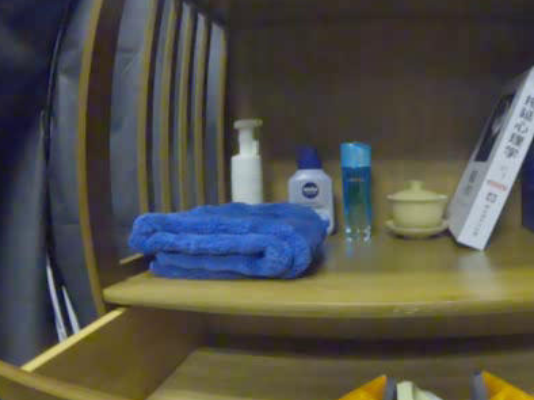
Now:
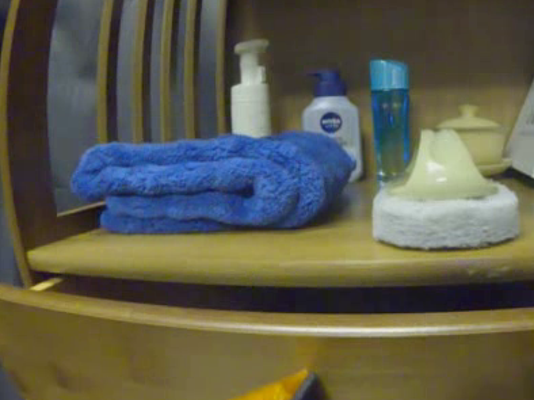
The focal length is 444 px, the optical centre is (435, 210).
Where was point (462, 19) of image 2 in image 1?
[417, 100]
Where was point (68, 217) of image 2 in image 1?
[127, 264]
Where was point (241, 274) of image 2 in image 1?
[263, 309]
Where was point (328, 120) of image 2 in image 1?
[308, 188]
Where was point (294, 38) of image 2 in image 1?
[280, 108]
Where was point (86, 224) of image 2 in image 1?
[139, 268]
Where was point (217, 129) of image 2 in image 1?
[219, 185]
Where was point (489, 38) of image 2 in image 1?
[438, 117]
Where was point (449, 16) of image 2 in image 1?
[406, 98]
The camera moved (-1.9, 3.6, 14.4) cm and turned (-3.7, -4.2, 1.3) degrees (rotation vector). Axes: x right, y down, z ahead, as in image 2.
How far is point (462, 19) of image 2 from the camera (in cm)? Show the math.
Same point in image 1: (417, 100)
Lens distortion: too large to triangulate
Depth by eye: about 50.0 cm
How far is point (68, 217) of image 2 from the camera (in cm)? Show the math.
Same point in image 1: (127, 264)
Lens distortion: too large to triangulate
Depth by eye: about 22.6 cm
